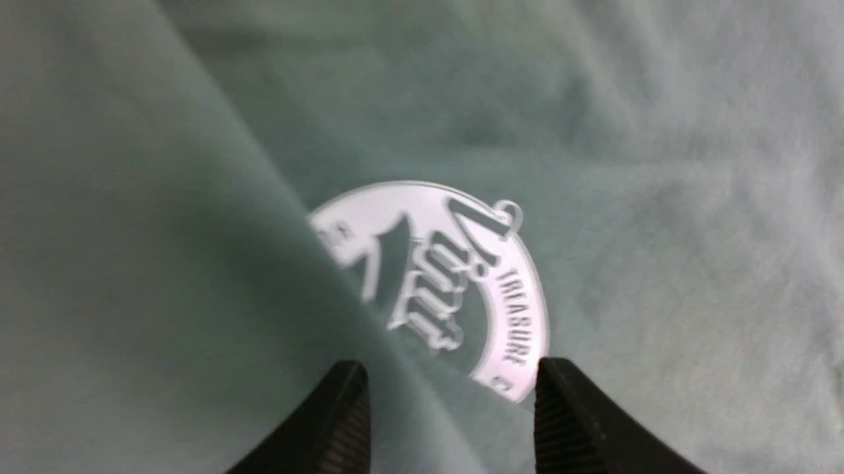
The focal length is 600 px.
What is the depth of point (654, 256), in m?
0.18
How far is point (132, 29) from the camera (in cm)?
15.9
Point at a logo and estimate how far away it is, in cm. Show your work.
Location: (455, 282)
Endpoints: (336, 196), (548, 324)
Size in the image = √((548 - 336)² + (324 - 196)²) = 248 px
Physical size ≈ 7.3 cm
Depth = focal length × physical size / size in the image = 600 × 7.3 / 248 = 17.7 cm
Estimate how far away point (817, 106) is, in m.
0.20
